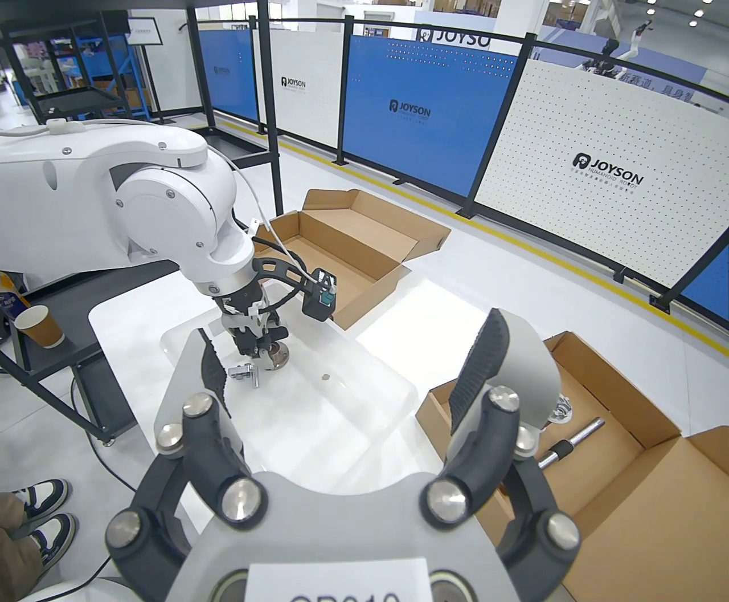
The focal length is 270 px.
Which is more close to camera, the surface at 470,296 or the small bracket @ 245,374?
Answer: That's the small bracket @ 245,374.
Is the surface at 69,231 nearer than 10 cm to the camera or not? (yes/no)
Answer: no
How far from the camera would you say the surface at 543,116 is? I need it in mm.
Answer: About 1452 mm from the camera.
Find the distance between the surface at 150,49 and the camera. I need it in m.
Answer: Estimated at 2.621 m.
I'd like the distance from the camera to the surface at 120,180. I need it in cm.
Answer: About 20.3 cm.
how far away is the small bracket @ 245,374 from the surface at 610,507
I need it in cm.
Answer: Looks like 48.1 cm.
